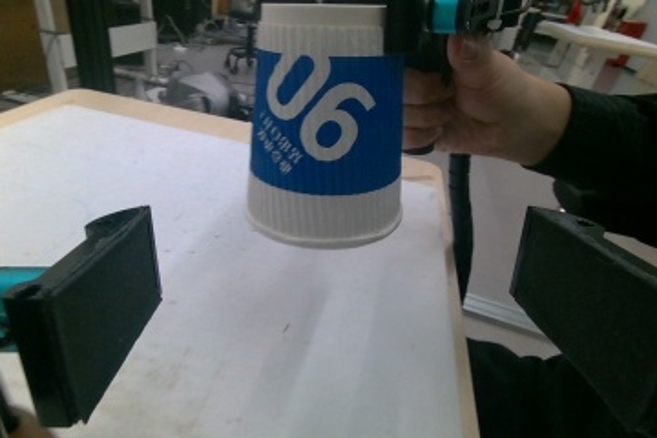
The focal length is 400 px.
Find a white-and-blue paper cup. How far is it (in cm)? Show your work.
Location: (323, 183)
Opposite edges: (255, 125), (401, 127)
Size in pixels = sqrt((401 - 255)^2 + (127 - 125)^2) = 146 px
True size: about 6.0 cm
Distance = focal length * true size / size in pixels = 400 * 6.0 / 146 = 16.4 cm
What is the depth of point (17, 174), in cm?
38.4
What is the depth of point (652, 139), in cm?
28.5
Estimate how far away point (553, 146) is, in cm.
27.8
